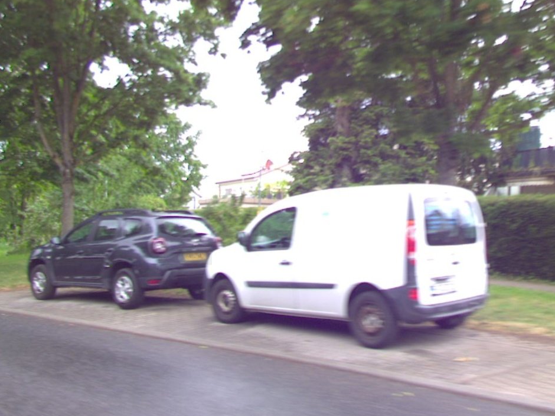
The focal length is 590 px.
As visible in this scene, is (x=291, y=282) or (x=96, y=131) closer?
(x=291, y=282)

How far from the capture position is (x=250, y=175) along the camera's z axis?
216 ft

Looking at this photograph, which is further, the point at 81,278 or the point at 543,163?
the point at 543,163

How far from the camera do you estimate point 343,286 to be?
6686mm

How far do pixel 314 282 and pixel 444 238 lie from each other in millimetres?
1655

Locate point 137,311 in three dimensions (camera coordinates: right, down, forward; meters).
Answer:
(-2.20, 1.61, 9.77)

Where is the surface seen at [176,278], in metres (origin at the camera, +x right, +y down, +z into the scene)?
(-1.62, 1.13, 10.01)

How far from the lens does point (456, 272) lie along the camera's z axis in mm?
6514

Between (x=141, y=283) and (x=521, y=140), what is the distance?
6700 mm

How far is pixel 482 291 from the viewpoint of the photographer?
22.5 feet

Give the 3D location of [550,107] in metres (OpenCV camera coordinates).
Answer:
(5.39, -1.94, 11.09)

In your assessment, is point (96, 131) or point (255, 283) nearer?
point (255, 283)

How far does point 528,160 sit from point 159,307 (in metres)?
18.6

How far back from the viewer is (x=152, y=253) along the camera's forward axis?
9.90m

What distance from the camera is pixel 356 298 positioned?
6.82 m

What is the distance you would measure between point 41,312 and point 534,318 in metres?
7.66

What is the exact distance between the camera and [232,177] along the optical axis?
2823 inches

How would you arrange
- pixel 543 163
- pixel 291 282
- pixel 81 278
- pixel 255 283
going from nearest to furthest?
pixel 291 282 < pixel 255 283 < pixel 81 278 < pixel 543 163

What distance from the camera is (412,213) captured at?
6219 millimetres

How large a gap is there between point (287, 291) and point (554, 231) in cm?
794

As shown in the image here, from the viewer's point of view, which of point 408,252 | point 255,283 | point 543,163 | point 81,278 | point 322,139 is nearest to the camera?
point 408,252

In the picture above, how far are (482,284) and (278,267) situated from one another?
2.54 m

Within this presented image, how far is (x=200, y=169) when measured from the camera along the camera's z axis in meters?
81.1
